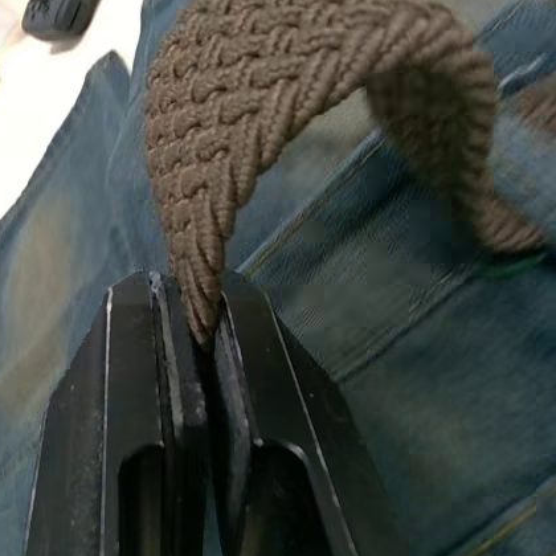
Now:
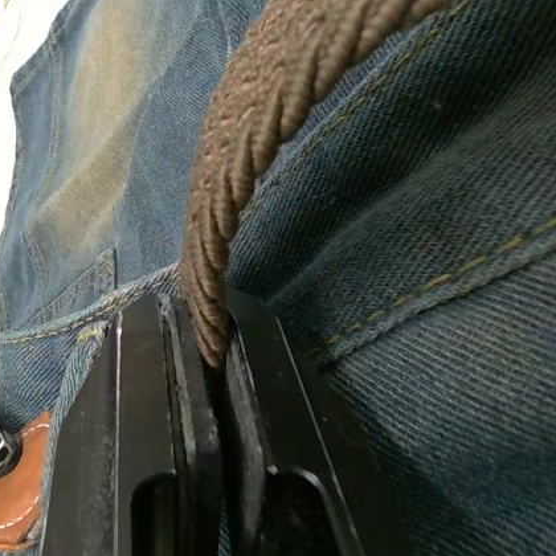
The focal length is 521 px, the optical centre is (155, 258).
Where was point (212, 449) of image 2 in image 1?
on the gripper
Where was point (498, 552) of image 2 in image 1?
on the gripper
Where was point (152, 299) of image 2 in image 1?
on the gripper
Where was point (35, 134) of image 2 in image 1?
out of view
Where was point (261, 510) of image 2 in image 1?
on the gripper
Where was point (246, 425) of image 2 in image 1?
on the gripper
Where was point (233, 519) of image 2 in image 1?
on the gripper
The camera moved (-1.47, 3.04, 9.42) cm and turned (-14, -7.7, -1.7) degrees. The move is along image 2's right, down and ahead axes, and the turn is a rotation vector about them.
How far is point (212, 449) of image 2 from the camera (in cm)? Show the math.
Same point in image 1: it moves with the camera, so can't triangulate
Depth ≈ 6.1 cm
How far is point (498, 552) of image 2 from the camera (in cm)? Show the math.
Same point in image 1: it moves with the camera, so can't triangulate
Depth ≈ 6.6 cm
